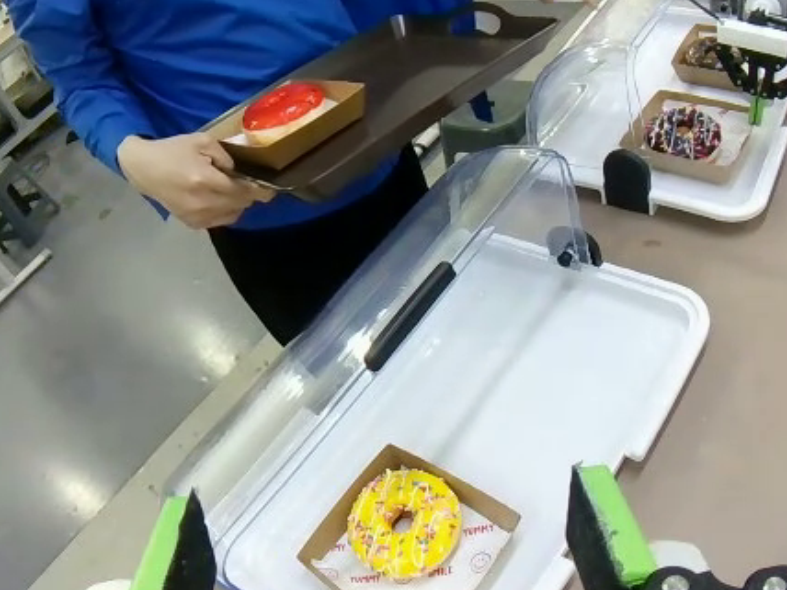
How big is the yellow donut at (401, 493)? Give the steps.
Physical size ≈ 9.1 cm
Edge pixels: (380, 573), (430, 474)
Apparent size = sqrt((430 - 380)^2 + (573 - 474)^2) = 111 px
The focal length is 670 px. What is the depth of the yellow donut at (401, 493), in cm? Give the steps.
Depth = focal length * physical size / apparent size = 670 * 9.1 / 111 = 54.9 cm
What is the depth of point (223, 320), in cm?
227.1
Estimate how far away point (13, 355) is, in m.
2.58
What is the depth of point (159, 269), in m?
2.62
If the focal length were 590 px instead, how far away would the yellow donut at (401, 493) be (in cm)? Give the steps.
Depth = focal length * physical size / apparent size = 590 * 9.1 / 111 = 48.4 cm
